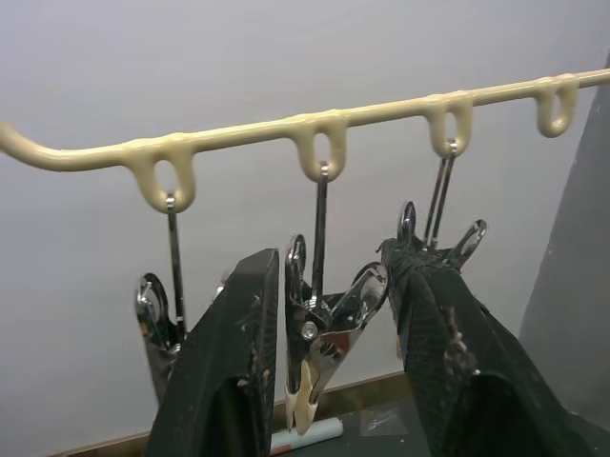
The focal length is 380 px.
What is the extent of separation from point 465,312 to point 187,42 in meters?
0.635

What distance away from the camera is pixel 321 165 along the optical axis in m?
0.138

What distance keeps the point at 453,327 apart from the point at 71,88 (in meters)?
0.670

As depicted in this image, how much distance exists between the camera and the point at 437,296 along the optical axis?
0.072m

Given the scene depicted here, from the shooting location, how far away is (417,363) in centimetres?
7.6

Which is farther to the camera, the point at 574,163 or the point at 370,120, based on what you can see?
the point at 574,163

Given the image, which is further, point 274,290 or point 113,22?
point 113,22

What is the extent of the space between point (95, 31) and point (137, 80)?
0.082 m

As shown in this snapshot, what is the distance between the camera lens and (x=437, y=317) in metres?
0.069

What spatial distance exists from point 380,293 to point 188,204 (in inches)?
3.00

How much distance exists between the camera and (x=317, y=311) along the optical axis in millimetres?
107

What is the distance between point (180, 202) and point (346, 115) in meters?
0.066

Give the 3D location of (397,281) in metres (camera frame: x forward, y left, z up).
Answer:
(0.088, -0.022, -0.013)

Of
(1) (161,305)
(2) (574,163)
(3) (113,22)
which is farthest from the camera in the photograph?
(2) (574,163)

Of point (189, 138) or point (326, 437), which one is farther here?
point (326, 437)

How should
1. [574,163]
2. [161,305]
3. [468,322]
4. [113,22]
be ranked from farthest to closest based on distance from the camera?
1. [574,163]
2. [113,22]
3. [161,305]
4. [468,322]

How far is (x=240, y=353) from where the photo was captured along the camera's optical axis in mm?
62

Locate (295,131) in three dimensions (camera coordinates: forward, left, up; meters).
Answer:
(0.125, 0.003, 0.031)

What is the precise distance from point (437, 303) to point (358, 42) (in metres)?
0.664

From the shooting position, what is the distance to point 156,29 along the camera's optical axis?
57.0 centimetres

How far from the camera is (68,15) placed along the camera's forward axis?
0.536m

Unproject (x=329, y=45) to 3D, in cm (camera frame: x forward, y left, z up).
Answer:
(63.5, -4.2, 30.1)

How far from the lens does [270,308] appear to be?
7.5 cm
